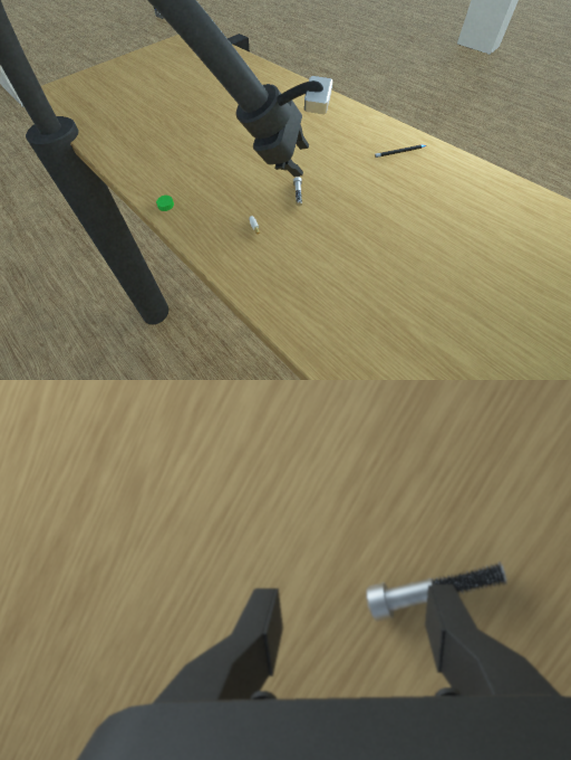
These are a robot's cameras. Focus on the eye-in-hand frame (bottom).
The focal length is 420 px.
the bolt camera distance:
17.3 cm.
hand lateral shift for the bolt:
2.7 cm right.
